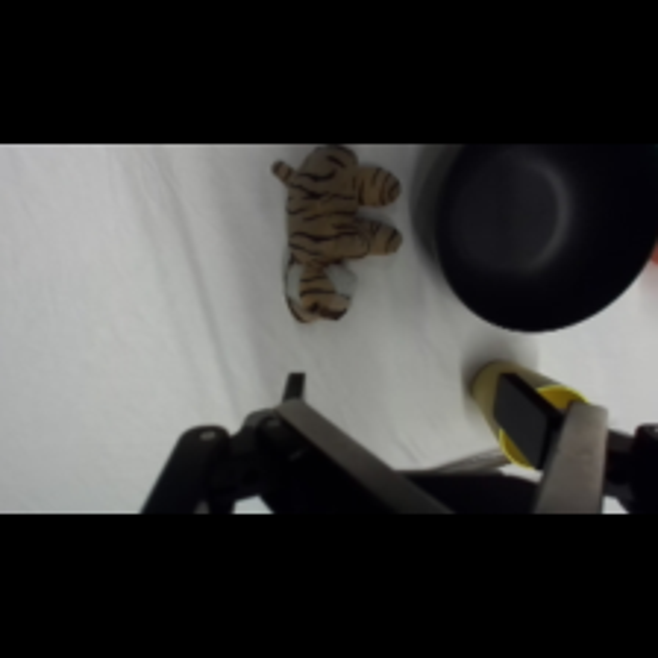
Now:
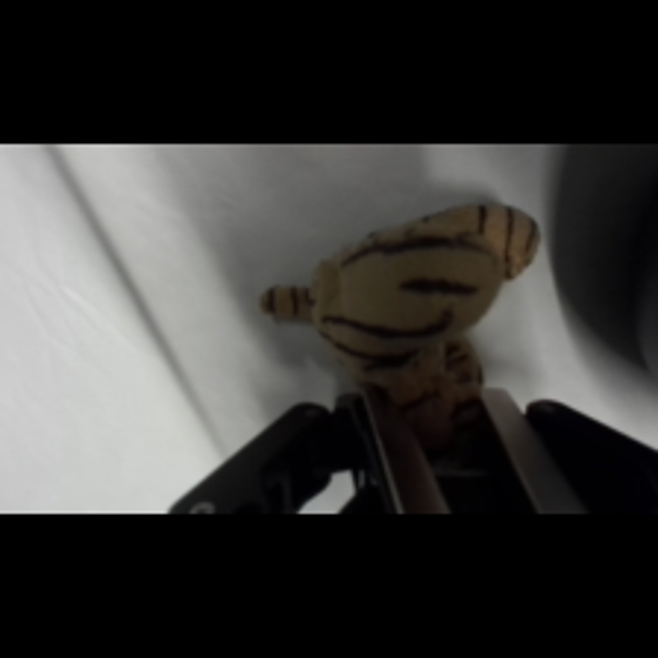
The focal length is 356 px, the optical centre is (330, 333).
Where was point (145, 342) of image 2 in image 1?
[200, 207]
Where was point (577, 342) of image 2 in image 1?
[413, 248]
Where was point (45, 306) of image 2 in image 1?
[150, 176]
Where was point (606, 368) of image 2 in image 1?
[425, 265]
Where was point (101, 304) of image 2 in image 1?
[181, 181]
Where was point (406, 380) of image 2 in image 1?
[327, 225]
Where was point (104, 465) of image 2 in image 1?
[157, 276]
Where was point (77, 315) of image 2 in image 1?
[167, 185]
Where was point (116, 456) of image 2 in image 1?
[166, 272]
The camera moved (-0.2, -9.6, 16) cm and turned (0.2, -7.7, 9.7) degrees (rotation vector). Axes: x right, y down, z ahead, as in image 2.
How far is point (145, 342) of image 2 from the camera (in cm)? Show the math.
Same point in image 1: (200, 207)
Lens distortion: small
Corrected for the turn = (200, 207) rotated by (-0.2, 7.7, -9.7) degrees = (234, 232)
Disparity in y = 232 - 342 = -110 px
Pixels from centre = 232 - 333 = -101 px
Depth = (focal length * move down - pixels from centre * move ahead) / disparity = (356 * (-9.6) - (-101) * 16) / (-110) = (-3417.6 - (-1616)) / (-110) = -1801.6 / (-110) = 16.4 cm
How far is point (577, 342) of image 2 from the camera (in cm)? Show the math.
Same point in image 1: (413, 248)
Lens distortion: small
Corrected for the turn = (413, 248) rotated by (-0.2, 7.7, -9.7) degrees = (449, 229)
Disparity in x = 449 - 577 = -128 px
Pixels from centre = 449 - 330 = 119 px
Depth = (focal length * move right - pixels from centre * move ahead) / disparity = (356 * (-0.2) - 119 * 16) / (-128) = (-71.2 - 1904) / (-128) = -1975.2 / (-128) = 15.4 cm
